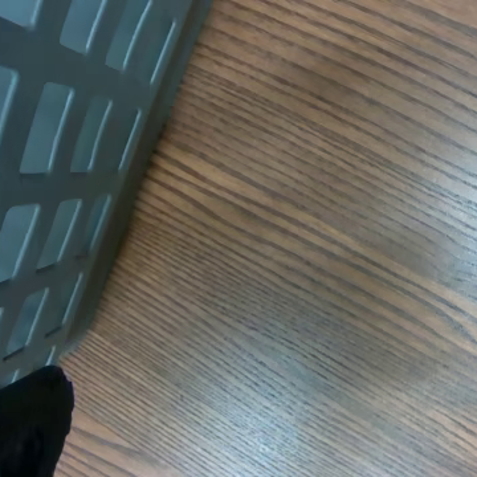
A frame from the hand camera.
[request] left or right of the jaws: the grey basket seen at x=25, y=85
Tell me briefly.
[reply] From what I can see, left.
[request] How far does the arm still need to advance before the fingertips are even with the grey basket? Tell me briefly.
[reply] Approximately 0.057 meters.
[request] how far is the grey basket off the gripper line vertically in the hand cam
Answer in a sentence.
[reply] Moving 0.058 meters up aligns it.
